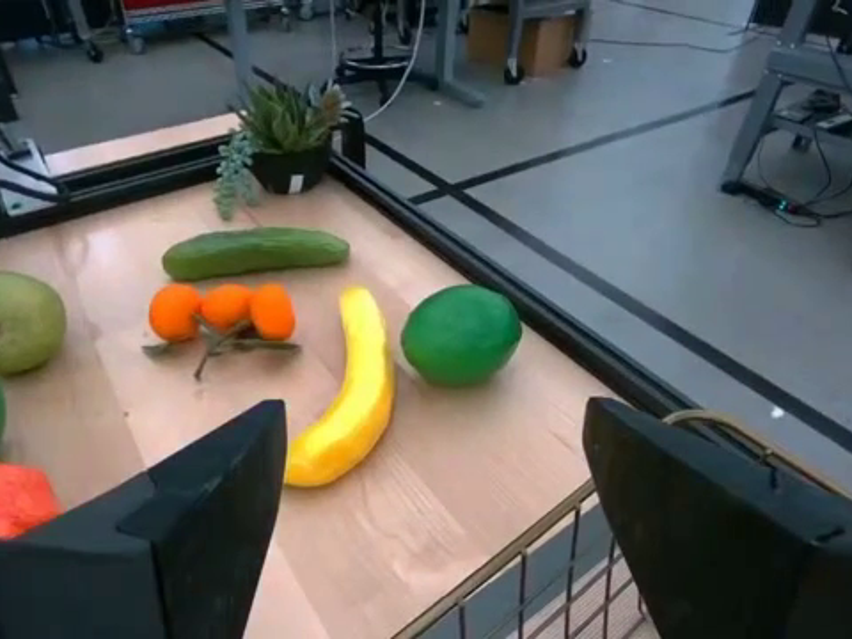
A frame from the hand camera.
Measured side to side, is the green fruit @ (460, 336) larger than 200 mm?
A. No B. Yes
=> A
If I'm looking through this camera, how far away is the green fruit @ (460, 336)?
A. 377 mm B. 738 mm
=> A
Compute the depth of the cucumber @ (220, 254) in camera coordinates.
A. 497 mm B. 255 mm
=> A
